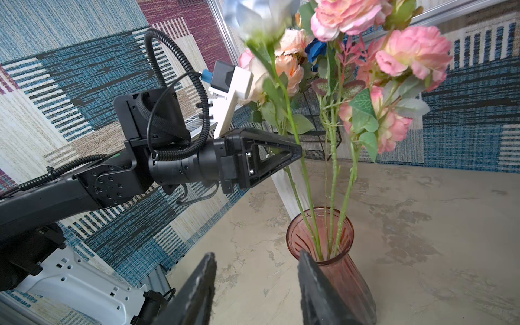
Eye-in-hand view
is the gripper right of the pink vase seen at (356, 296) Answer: Nope
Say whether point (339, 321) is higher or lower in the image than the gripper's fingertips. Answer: Lower
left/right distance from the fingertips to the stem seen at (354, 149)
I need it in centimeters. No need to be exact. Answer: Right 12 centimeters
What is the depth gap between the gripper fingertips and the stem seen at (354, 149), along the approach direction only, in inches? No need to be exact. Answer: Roughly 6 inches
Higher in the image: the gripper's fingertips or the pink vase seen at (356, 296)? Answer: The gripper's fingertips
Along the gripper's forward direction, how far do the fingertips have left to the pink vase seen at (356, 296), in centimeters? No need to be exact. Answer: Roughly 10 centimeters
